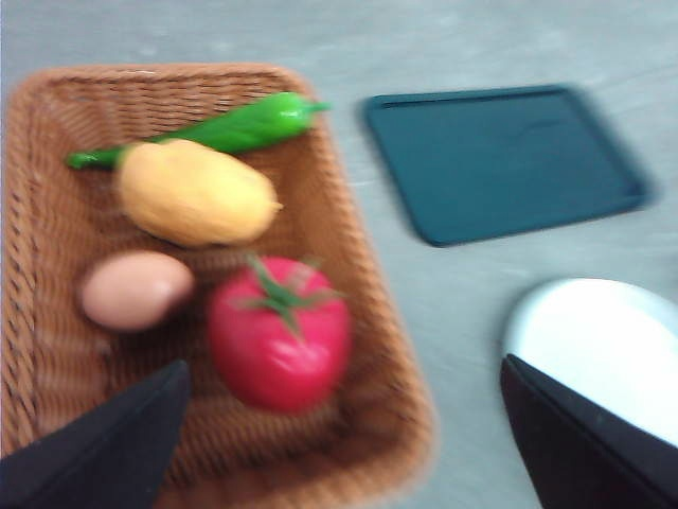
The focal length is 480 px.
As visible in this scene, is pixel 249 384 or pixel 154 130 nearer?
pixel 249 384

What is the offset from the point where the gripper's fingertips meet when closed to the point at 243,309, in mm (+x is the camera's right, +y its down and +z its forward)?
(-54, -2, 124)

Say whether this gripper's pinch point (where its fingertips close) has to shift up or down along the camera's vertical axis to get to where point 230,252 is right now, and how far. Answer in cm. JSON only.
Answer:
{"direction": "up", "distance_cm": 3.1}

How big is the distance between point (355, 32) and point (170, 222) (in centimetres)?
32.4

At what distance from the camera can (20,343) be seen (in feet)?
0.751

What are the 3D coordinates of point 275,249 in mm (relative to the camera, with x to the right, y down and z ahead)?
(-51, -4, 342)

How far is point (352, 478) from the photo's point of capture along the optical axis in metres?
0.228

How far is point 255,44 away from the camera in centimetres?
46.3

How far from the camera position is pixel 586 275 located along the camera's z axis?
40.5cm

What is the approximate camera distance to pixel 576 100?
52.3 centimetres

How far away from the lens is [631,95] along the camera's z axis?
552mm

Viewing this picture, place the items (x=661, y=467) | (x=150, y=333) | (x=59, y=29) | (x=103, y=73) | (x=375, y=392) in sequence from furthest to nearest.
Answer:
(x=59, y=29), (x=103, y=73), (x=150, y=333), (x=375, y=392), (x=661, y=467)

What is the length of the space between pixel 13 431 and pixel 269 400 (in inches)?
4.41

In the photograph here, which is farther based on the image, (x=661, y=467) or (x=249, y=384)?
(x=249, y=384)

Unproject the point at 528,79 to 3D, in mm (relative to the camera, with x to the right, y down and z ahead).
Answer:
(198, -192, 528)

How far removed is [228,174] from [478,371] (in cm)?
21.6

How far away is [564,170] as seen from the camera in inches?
18.17

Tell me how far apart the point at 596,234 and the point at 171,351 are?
365 millimetres

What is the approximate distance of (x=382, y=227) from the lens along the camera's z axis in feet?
1.266

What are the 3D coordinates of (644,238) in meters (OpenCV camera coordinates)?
(0.271, -0.016, 0.441)

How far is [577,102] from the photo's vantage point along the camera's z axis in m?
0.522

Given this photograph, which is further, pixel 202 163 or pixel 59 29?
pixel 59 29

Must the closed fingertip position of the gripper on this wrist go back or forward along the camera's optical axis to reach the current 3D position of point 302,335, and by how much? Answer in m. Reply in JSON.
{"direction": "forward", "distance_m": 0.115}

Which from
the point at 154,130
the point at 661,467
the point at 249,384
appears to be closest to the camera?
the point at 661,467

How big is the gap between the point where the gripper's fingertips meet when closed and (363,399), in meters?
0.169

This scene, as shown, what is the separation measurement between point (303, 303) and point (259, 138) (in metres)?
0.139

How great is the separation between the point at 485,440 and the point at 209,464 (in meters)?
0.174
